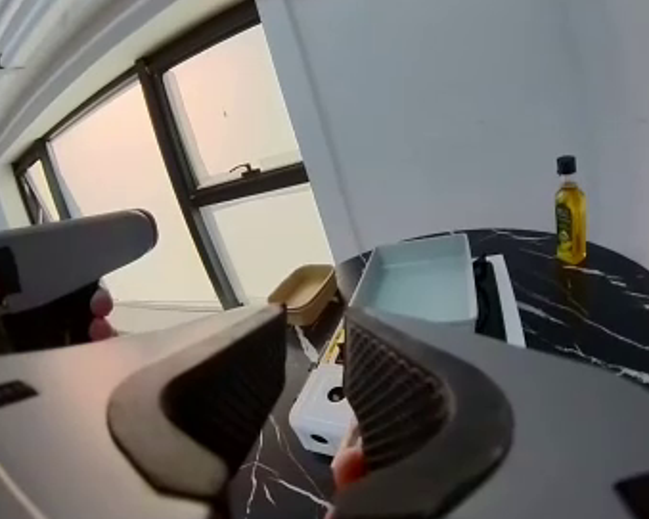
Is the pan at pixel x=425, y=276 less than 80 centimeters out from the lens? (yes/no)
yes
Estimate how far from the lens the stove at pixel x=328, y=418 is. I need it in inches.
13.3 inches
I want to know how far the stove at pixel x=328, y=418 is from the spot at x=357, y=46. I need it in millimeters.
1003 millimeters
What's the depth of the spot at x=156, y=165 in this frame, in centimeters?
164.6 centimeters
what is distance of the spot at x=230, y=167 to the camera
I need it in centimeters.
150.7 centimeters
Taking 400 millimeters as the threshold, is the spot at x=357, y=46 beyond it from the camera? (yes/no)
yes
